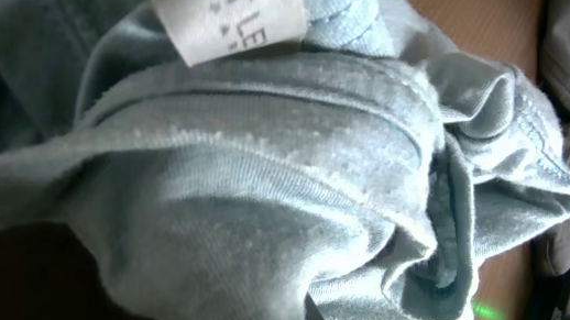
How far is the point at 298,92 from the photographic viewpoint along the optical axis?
0.067 meters

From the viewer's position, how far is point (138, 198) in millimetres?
61

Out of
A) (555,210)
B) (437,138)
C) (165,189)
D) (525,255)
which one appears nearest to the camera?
(165,189)

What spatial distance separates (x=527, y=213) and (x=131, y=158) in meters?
0.118

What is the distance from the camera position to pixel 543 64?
0.299m

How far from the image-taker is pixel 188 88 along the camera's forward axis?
64 millimetres

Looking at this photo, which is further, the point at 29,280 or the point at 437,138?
the point at 437,138

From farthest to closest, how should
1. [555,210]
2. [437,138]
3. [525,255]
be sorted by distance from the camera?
[525,255]
[555,210]
[437,138]

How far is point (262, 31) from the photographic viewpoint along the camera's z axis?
2.55 inches

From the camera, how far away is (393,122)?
74 millimetres

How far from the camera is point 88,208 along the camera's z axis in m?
0.064

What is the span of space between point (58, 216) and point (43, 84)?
0.094ft

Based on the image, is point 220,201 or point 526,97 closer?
point 220,201

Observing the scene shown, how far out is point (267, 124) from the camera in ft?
0.206

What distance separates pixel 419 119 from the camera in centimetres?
7.9

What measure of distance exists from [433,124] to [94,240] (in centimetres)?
7.5

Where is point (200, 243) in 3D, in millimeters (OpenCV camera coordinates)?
(-14, 14, 59)

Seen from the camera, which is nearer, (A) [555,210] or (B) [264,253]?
(B) [264,253]

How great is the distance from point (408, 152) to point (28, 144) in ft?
0.267

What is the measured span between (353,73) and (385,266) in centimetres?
5.2

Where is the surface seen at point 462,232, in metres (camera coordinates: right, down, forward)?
(0.049, 0.020, 0.100)

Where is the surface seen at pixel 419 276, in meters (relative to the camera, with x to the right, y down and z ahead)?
(0.040, 0.034, 0.106)

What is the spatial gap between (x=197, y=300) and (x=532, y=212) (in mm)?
109
